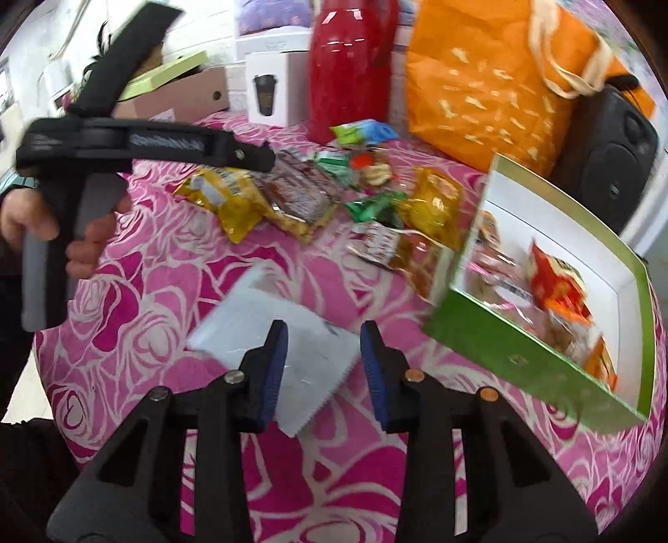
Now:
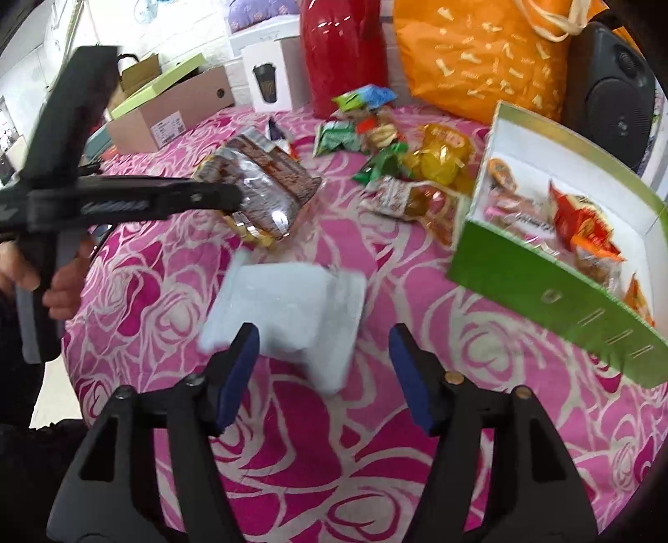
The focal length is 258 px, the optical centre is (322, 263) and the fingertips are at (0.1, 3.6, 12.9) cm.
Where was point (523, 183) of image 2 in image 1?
[508, 238]
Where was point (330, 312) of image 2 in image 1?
[315, 353]
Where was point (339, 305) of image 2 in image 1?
[323, 348]
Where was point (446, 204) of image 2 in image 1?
[429, 254]
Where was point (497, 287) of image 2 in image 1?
[467, 345]
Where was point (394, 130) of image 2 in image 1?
[389, 170]
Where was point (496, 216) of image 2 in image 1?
[476, 273]
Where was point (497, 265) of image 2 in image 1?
[472, 328]
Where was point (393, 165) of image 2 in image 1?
[385, 213]
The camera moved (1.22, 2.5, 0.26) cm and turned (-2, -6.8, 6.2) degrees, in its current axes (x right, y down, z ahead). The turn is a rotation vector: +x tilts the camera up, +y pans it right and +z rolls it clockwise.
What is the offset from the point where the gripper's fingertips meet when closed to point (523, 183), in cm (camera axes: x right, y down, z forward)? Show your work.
In image 1: (508, 238)
Lens distortion: too large to triangulate
Depth ≈ 20.6 cm
Right of the camera ≈ 21.9 cm
Down from the camera ≈ -8.7 cm
From the fingertips = (right, down, depth) - fingertips = (21.9, -8.7, 20.6) - (0.1, 3.6, 12.9) = (21.8, -12.3, 7.7) cm
Between the fingers? no
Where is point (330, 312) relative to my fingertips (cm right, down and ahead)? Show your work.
In image 1: (315, 353)
Lens distortion: too large to triangulate
Depth ≈ 15.1 cm
Right of the camera = (x - centre x) × depth / focal length = (330 - 322) × 15.1 / 258 = 0.5 cm
Down from the camera = (y - centre y) × depth / focal length = (312 - 263) × 15.1 / 258 = 2.9 cm
From the fingertips = (right, down, depth) - fingertips = (0.5, 2.9, 15.1) - (0.1, 3.6, 12.9) = (0.4, -0.7, 2.2) cm
Between the fingers? no
